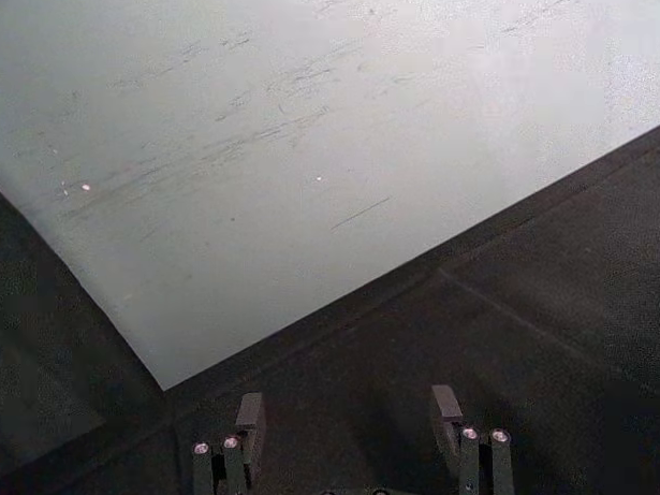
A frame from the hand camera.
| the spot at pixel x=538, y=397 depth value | 281mm |
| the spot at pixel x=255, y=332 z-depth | 758mm |
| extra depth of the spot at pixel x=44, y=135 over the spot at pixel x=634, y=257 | 199mm |
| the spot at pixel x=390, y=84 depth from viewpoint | 693mm |
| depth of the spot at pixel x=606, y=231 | 393mm |
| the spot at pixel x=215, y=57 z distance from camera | 593mm |
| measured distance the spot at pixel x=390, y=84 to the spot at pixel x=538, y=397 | 555mm |
